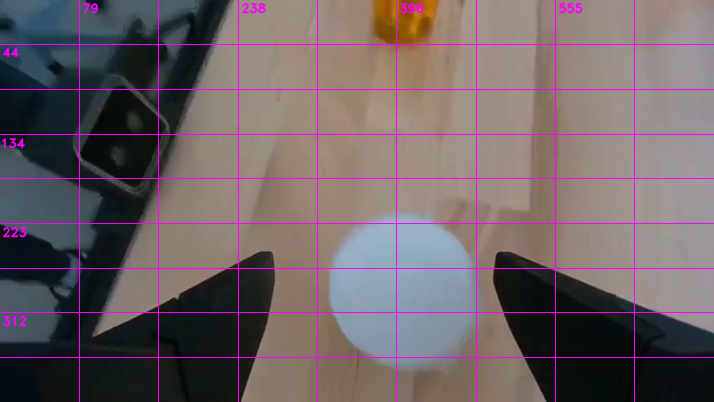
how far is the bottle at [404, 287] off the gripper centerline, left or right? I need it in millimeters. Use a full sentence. The left-right offset of the bottle at [404, 287] with respect to the end effector is 5 mm to the right.
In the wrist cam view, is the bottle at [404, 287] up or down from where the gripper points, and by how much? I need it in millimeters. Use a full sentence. For the arm to point straight at the bottle at [404, 287], its up/down shift in the gripper's own frame is 5 mm down.
